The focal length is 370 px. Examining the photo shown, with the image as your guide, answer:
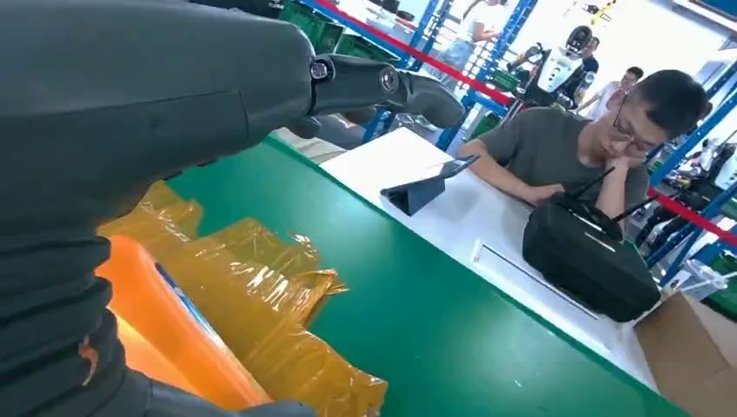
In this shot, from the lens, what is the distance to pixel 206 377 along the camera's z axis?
0.24 metres

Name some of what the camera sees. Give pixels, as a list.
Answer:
- sheet (270,278)

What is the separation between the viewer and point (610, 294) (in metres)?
0.73

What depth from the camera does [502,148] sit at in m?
1.23

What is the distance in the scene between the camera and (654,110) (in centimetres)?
91.8

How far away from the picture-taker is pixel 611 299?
73.6 cm

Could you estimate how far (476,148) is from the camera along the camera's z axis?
123.8cm

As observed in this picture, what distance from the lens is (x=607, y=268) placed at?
73.7 cm

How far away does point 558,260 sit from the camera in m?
0.77
